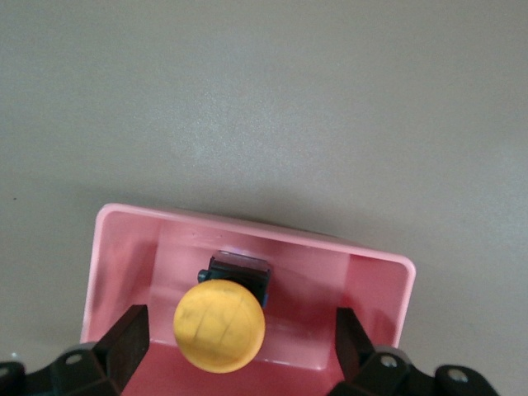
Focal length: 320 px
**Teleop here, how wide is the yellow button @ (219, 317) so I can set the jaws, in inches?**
Around 1.5 inches.

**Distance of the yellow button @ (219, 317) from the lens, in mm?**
Around 130 millimeters.

